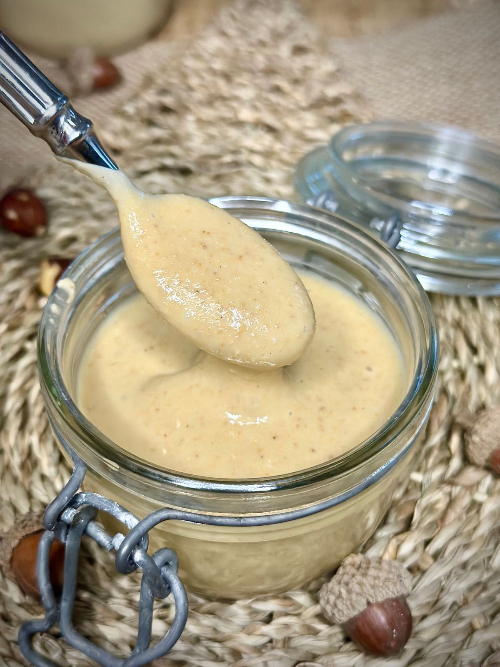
In real life, the creamy nut spread near column 236, row 398 is about 8.0 centimeters long.
Measured from the camera, the glass jar rim near column 268, row 483 is 23.6 centimeters away.
The glass jar near column 295, row 497 measures 9.4 centimeters across.
From the lens, the creamy nut spread near column 236, row 398 is about 27.0 centimeters away.
Measured across, the glass jar rim near column 268, row 483 comes to 8.9 centimeters.
The depth at the glass jar near column 295, row 497 is 24.0 centimeters.
